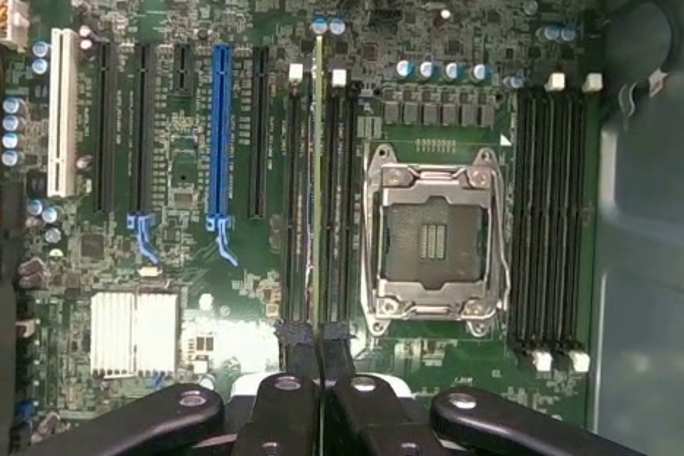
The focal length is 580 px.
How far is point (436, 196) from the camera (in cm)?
31.2
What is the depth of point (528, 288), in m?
0.317
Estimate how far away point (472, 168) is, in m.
0.312
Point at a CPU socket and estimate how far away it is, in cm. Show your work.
Location: (434, 263)
Edges: (434, 165), (434, 319)
Apparent size = 319 - 165 = 154 px
Actual size ≈ 8.4 cm
Depth = focal length × actual size / apparent size = 580 × 8.4 / 154 = 31.6 cm
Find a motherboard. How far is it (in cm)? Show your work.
Location: (253, 152)
Edges: (28, 193), (591, 182)
Apparent size = √((591 - 28)² + (193 - 182)²) = 563 px
Actual size ≈ 30.7 cm
Depth = focal length × actual size / apparent size = 580 × 30.7 / 563 = 31.6 cm
